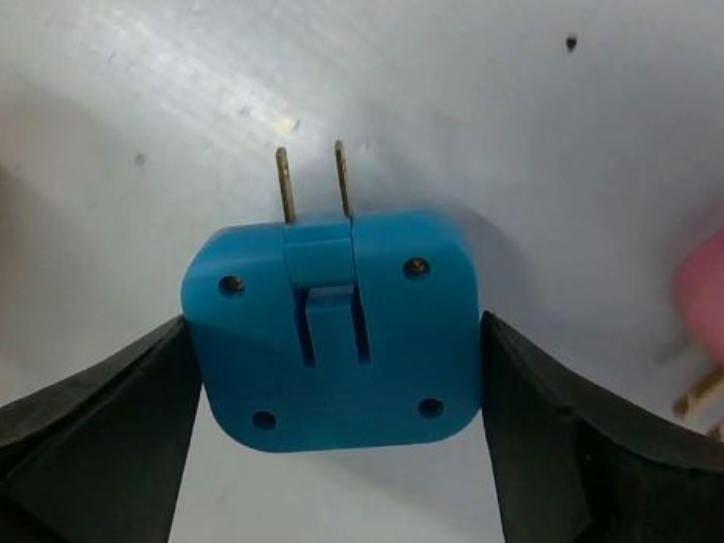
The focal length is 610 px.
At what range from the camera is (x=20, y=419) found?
0.282 ft

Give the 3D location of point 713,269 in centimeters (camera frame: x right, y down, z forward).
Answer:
(8.2, -0.1, 14.1)

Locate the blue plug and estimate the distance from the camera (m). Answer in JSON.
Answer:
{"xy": [334, 334], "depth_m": 0.132}

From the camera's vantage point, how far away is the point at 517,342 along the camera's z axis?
12.3 cm

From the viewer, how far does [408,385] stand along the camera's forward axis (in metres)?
0.137

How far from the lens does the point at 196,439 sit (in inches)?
8.25

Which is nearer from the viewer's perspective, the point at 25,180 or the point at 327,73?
the point at 327,73

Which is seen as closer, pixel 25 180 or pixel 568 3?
pixel 568 3

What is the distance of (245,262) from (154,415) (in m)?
0.035

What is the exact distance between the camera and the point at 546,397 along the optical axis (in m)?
0.095

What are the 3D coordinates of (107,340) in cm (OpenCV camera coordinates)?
(-8.3, 2.2, 19.9)

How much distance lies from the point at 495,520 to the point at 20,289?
17.1 centimetres

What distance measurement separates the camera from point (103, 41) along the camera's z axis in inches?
6.17

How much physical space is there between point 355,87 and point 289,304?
0.058m

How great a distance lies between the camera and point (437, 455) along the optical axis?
192 millimetres

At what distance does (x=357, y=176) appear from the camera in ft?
0.521

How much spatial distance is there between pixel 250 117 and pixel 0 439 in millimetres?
103

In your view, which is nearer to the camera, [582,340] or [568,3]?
[568,3]
